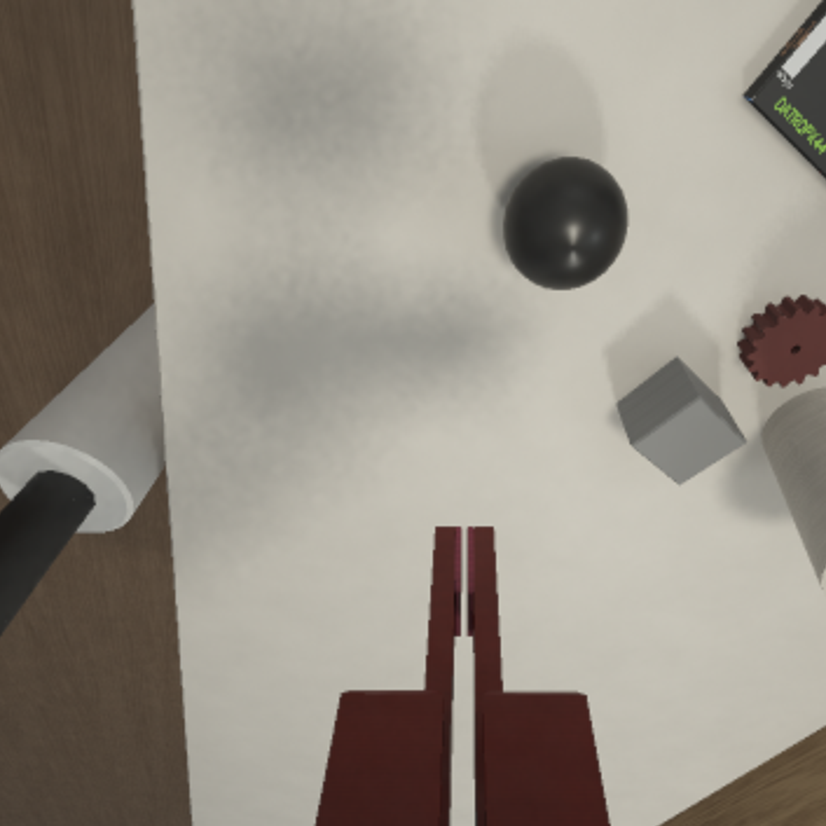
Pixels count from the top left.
What's the lateral misalignment of the block relative to the jaws?
Close to 11.9 cm right.
What's the sideways correction so the jaws line up with the ball?
Roughly 4.1 cm right.
Should the hand be moved left or right to match up with the gear?
Hmm, right.
